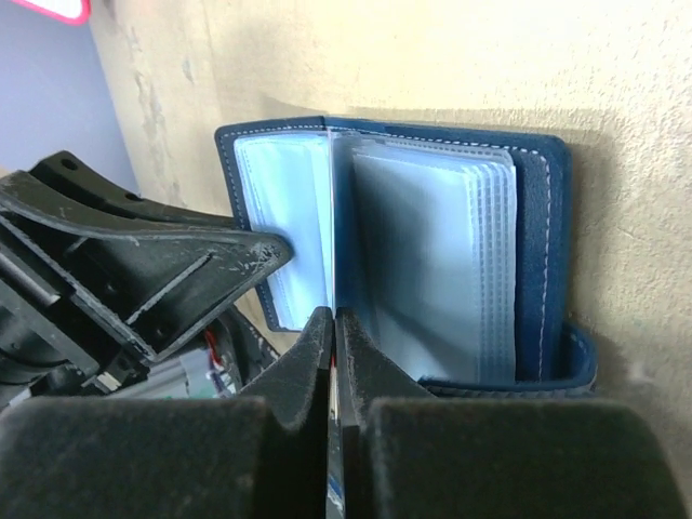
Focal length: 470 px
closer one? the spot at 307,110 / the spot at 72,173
The spot at 307,110.
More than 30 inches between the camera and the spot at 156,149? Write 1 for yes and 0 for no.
0
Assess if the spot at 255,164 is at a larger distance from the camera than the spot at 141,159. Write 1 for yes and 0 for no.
0
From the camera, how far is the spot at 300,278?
8.3 inches.
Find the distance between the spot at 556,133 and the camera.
3.9 inches.
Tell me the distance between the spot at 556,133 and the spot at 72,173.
8.2 inches.
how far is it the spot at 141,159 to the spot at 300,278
15.6 inches.
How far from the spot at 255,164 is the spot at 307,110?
1.2 inches.
